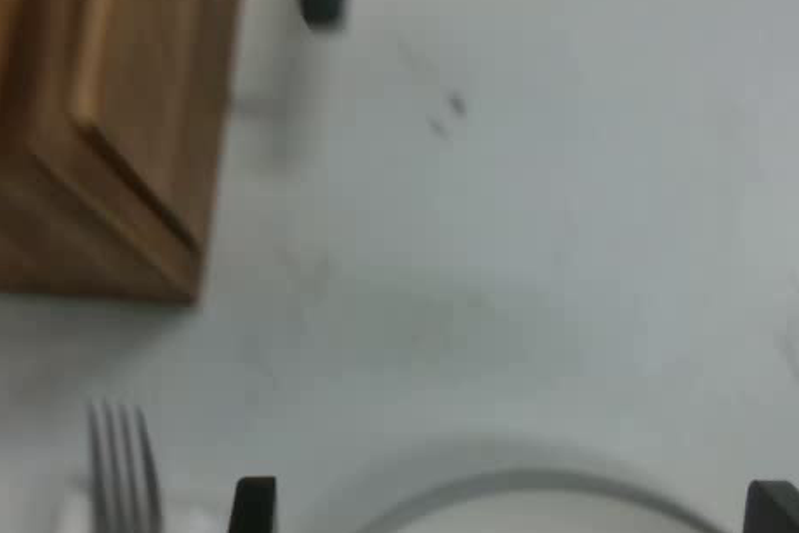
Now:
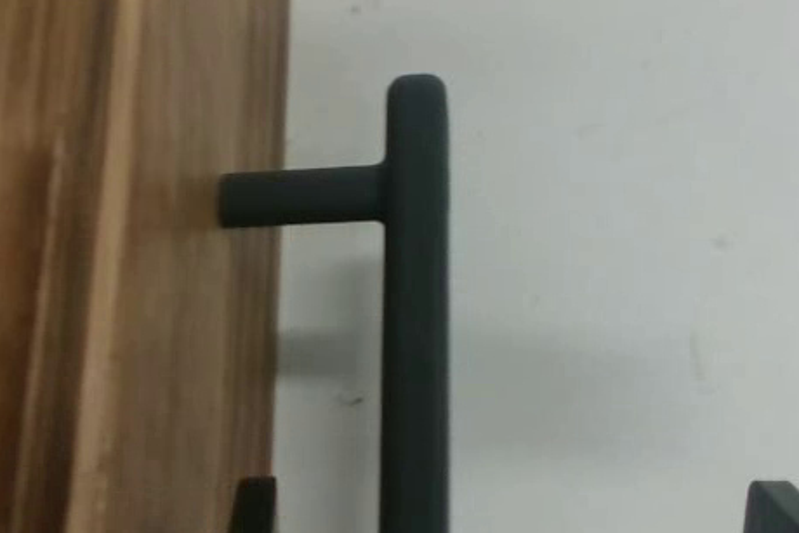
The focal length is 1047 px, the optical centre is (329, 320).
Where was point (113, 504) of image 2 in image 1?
out of view
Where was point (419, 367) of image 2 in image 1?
out of view
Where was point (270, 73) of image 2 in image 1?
out of view
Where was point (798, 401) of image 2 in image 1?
out of view
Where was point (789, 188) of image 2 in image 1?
out of view
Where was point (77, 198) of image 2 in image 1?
out of view
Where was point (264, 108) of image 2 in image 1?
out of view
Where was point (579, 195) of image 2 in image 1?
out of view
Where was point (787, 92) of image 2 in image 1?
out of view
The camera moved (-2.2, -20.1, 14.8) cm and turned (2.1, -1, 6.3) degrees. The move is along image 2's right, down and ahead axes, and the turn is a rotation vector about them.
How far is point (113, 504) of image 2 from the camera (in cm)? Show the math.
Same point in image 1: out of view, so can't triangulate
Depth by eye ≈ 19.2 cm
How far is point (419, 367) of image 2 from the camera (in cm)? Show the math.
Same point in image 1: out of view, so can't triangulate
Depth by eye ≈ 23.5 cm
